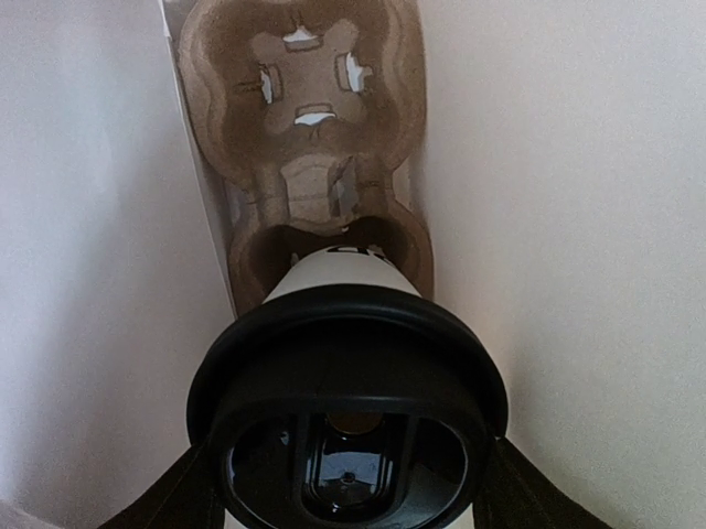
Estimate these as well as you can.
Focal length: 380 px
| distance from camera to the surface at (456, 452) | 0.07 m |
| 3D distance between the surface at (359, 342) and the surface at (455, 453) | 0.03 m |
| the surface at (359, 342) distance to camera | 0.08 m |
